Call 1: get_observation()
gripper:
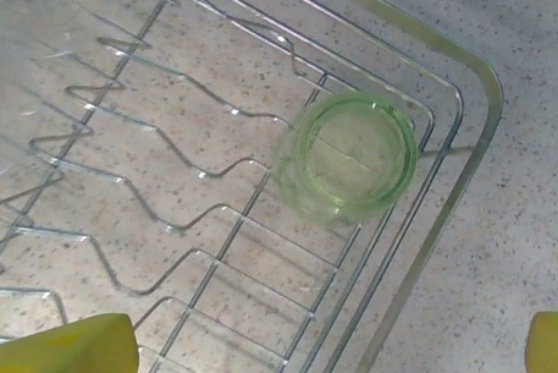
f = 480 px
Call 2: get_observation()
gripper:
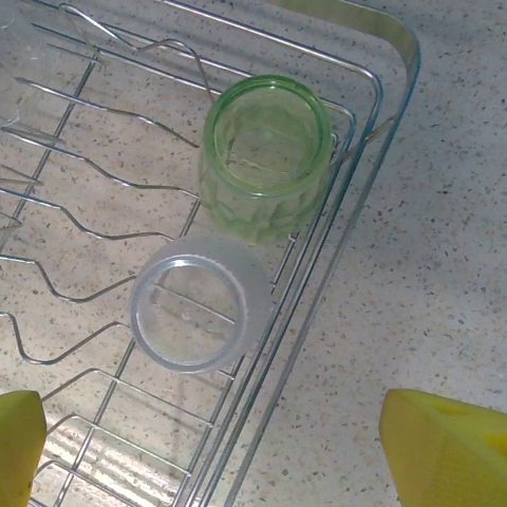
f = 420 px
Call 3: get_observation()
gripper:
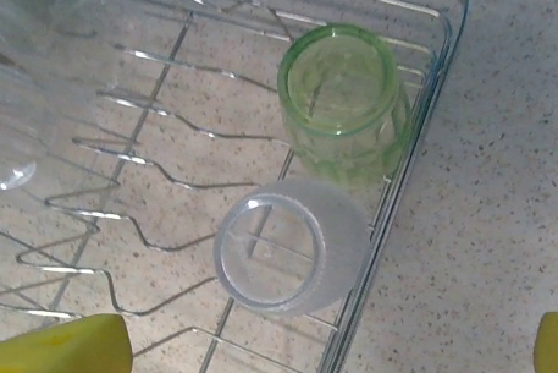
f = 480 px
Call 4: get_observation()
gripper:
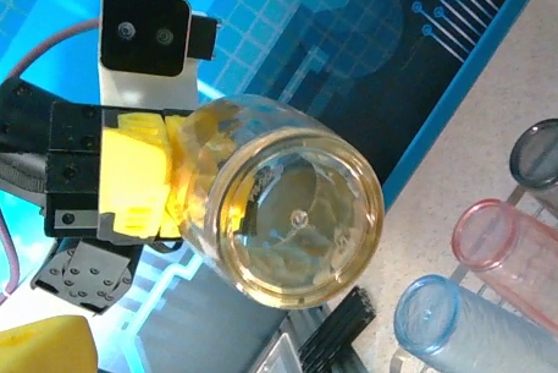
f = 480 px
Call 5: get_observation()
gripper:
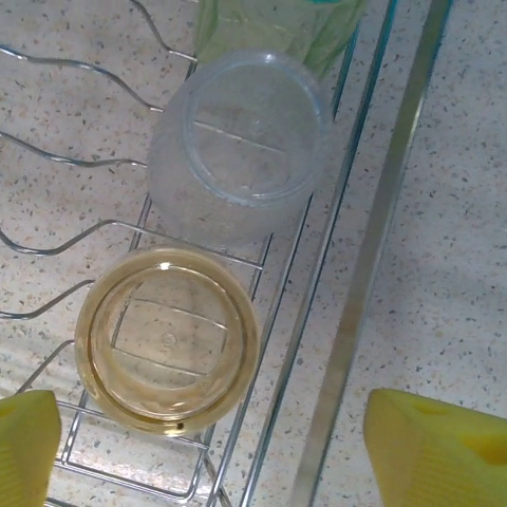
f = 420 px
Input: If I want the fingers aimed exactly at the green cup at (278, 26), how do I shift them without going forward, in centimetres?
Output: Move 2.6 cm right and 8.2 cm up.
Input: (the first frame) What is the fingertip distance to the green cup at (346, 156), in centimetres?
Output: Estimated at 12.3 cm.
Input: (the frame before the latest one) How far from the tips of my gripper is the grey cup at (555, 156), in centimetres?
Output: The grey cup at (555, 156) is 31.8 cm away.
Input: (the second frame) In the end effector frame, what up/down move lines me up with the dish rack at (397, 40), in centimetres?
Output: Around 7.8 cm up, I think.
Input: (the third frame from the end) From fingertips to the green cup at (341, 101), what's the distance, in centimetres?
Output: The fingertips are 13.8 cm from the green cup at (341, 101).
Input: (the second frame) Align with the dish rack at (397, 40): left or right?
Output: Right for the dish rack at (397, 40).
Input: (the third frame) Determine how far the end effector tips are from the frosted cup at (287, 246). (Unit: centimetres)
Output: About 21.7 cm from the frosted cup at (287, 246).
